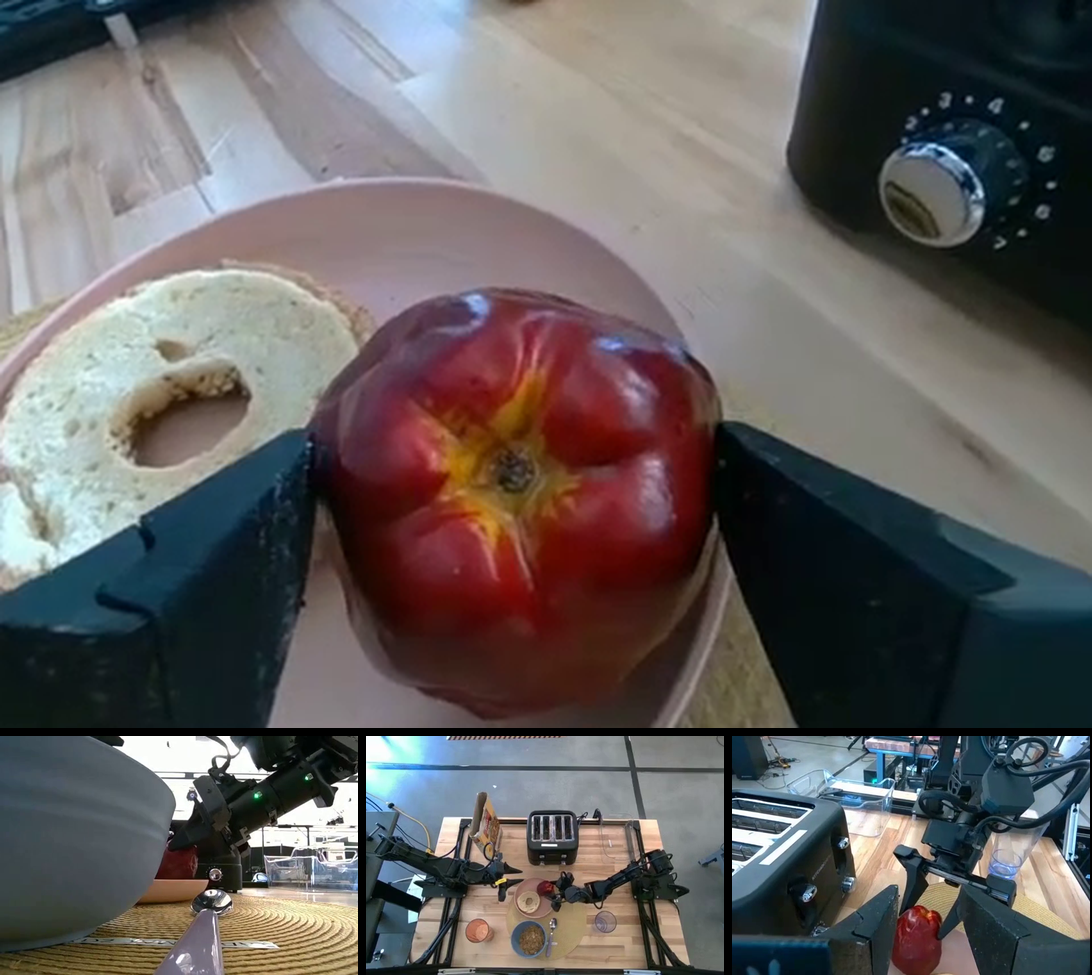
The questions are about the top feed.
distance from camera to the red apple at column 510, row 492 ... 10 cm
